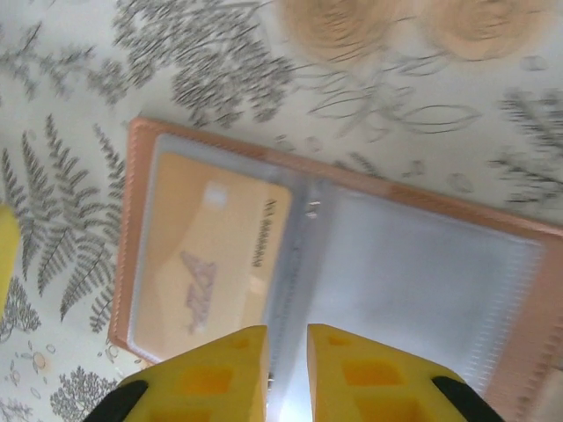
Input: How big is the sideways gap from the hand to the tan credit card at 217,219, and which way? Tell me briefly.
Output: Estimate: 24 millimetres left.
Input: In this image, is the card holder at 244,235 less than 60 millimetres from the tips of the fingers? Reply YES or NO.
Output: YES
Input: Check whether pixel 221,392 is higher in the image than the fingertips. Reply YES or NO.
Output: NO.
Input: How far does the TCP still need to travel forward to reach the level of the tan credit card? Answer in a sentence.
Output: It's 40 millimetres.
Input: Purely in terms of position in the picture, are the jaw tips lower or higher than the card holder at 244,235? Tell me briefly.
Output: The jaw tips are lower in the picture.
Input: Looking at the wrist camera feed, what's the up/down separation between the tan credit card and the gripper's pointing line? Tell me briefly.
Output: 17 millimetres up.
